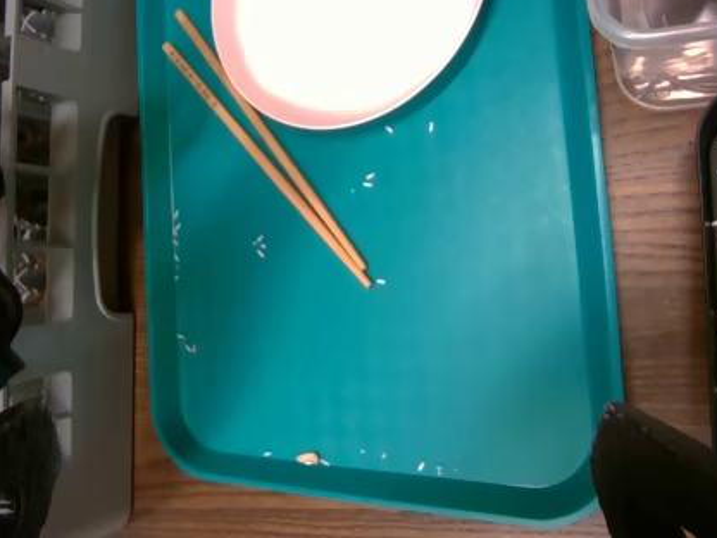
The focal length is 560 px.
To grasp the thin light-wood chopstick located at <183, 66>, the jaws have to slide left.
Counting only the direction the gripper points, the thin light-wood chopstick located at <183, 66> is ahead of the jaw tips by 14 in.
